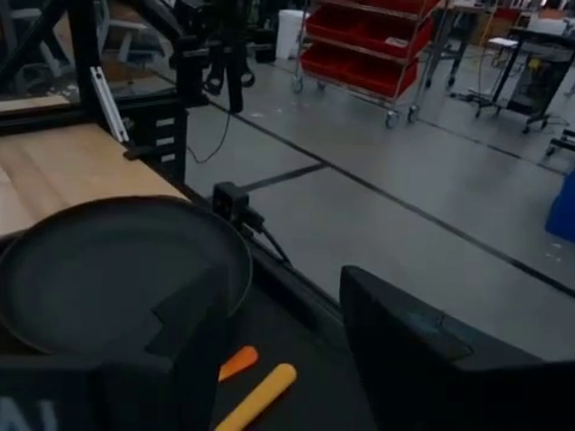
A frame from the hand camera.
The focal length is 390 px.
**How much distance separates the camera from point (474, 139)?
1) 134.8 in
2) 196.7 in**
1

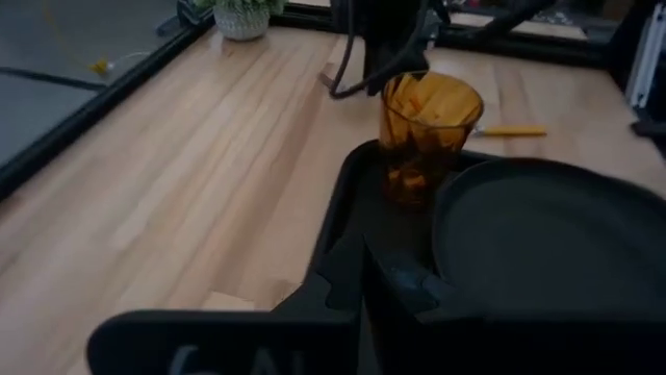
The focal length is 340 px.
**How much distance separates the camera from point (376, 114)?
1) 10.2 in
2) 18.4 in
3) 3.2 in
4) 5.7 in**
2

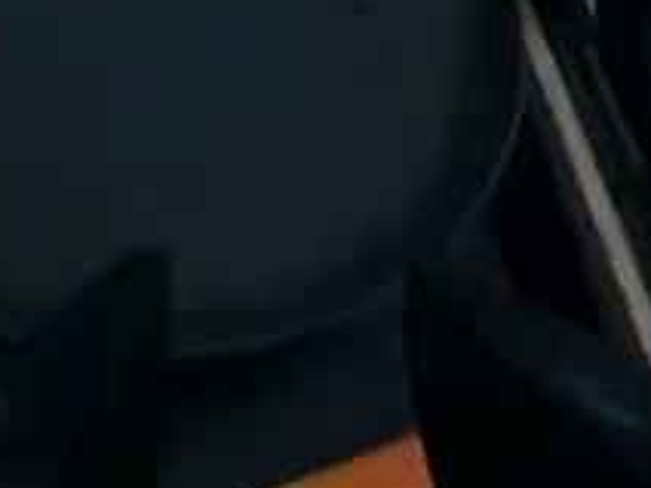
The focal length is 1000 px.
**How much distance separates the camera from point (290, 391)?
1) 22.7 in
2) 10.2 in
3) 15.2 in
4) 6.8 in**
2

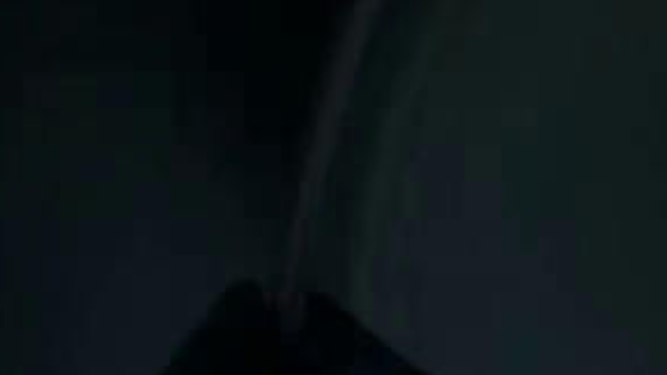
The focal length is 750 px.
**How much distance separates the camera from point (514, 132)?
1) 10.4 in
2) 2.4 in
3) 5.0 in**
3

